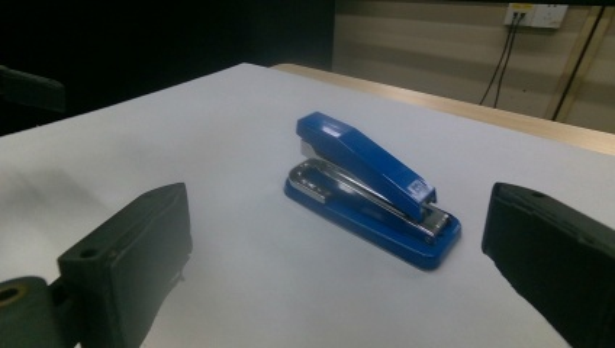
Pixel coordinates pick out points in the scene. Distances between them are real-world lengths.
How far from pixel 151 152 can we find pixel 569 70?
1.41 meters

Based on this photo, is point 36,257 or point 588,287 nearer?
point 588,287

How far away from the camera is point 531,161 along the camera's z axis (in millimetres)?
282

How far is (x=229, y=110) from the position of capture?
0.41 metres

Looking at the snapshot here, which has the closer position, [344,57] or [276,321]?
[276,321]

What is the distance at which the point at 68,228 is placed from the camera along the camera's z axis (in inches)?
9.49

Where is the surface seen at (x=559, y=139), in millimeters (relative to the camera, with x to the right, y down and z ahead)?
(284, -38, 352)

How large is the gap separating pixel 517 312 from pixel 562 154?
0.20 meters

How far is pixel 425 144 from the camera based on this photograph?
31.7 centimetres

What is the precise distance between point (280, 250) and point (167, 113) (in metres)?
0.29

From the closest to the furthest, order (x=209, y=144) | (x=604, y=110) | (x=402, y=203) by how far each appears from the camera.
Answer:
(x=402, y=203), (x=209, y=144), (x=604, y=110)

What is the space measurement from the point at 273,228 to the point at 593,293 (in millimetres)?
188

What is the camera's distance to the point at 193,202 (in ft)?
0.85

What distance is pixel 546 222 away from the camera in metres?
0.07

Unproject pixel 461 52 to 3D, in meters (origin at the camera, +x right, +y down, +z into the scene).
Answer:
(0.638, -0.496, 1.290)

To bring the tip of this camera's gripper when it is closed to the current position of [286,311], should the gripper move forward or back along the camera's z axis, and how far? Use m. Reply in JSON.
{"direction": "forward", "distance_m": 0.063}

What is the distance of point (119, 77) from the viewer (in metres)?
0.72

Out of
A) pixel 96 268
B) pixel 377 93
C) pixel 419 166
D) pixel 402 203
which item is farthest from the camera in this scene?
pixel 377 93

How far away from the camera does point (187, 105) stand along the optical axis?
1.431 ft

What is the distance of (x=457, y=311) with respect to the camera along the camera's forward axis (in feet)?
0.56

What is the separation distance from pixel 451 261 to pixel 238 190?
171mm

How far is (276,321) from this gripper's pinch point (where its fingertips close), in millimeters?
98

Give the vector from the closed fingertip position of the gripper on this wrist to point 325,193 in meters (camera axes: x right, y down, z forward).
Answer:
(0.005, 0.008, 0.123)

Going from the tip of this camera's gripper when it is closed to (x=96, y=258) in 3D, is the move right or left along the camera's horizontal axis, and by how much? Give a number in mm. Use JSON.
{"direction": "left", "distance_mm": 46}

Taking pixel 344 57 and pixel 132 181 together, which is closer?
pixel 132 181

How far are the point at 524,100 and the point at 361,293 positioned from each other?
1.41 meters

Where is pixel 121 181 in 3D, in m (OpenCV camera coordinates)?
(-0.172, 0.008, 0.290)
